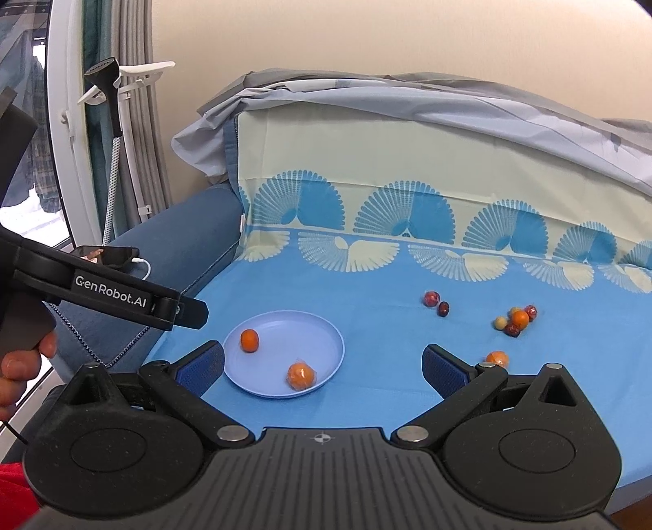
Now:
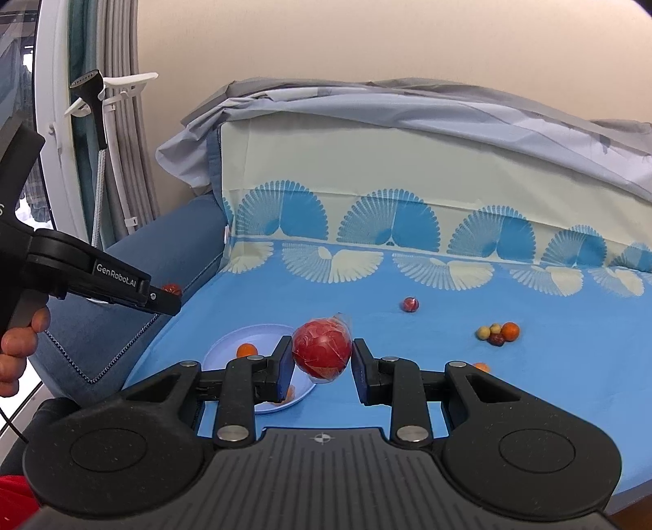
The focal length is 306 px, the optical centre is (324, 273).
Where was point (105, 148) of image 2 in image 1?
[119, 136]
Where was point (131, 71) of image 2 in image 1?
[146, 60]
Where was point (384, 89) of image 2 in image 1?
[402, 82]
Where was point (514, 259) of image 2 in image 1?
[527, 253]
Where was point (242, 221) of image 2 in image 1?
[258, 210]
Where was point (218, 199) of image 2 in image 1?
[234, 188]
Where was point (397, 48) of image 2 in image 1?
[414, 43]
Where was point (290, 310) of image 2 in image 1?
[309, 298]
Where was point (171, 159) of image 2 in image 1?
[187, 147]
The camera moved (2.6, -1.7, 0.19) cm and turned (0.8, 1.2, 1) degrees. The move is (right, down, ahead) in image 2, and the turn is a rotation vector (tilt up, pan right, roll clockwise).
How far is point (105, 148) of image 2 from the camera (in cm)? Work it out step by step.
In image 1: (119, 136)
Lens distortion: too large to triangulate
Depth ~ 70.7 cm
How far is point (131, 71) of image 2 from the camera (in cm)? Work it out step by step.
In image 1: (146, 60)
Lens distortion: too large to triangulate
Depth ~ 82.6 cm
